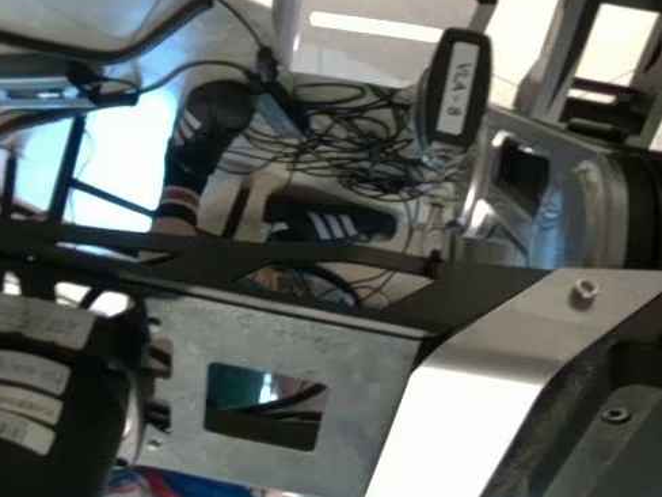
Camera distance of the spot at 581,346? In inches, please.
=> 13.9
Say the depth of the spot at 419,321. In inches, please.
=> 13.7
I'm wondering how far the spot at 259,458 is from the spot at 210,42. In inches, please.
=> 39.4
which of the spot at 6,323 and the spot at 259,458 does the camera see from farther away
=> spot at 259,458
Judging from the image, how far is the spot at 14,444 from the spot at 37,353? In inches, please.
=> 1.5
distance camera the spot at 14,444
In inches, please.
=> 12.9
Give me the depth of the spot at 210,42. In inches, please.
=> 52.1
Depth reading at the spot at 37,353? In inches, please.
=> 13.7
